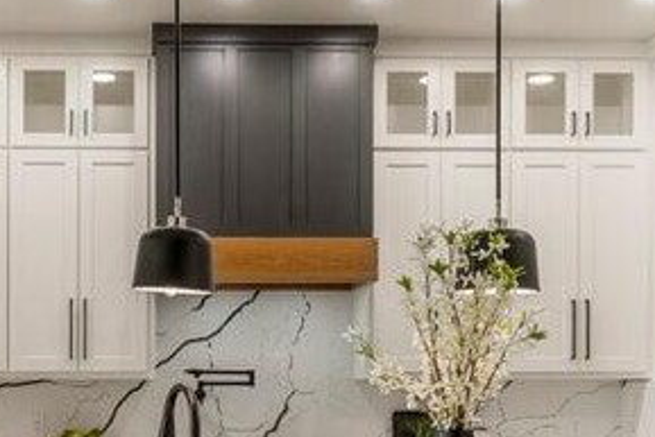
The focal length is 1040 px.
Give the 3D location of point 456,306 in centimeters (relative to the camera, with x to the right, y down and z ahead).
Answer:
(28, 20, 232)

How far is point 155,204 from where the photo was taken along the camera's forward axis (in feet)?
14.5

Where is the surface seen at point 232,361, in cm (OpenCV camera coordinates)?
(-44, 66, 476)

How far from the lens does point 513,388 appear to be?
16.1ft

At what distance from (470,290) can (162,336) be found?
2.63 m

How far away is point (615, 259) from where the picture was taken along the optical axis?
476 centimetres

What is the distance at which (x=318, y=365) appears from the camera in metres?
4.83

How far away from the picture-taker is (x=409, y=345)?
4.52 meters

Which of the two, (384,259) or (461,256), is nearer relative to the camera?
(461,256)

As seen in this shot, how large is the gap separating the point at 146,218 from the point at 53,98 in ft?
2.23

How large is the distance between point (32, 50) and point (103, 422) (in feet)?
5.57

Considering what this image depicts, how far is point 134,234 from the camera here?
176 inches

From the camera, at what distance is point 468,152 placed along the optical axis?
4.70 m

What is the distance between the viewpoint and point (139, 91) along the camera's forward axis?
4.53 metres

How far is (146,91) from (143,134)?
19cm

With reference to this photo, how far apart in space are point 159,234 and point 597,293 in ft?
8.68

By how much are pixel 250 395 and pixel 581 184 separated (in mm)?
1738

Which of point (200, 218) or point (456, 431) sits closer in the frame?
point (456, 431)

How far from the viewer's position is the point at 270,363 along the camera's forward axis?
4.80m

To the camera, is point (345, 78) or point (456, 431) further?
point (345, 78)

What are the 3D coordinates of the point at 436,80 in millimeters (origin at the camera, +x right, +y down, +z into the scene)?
(464, -598, 4742)
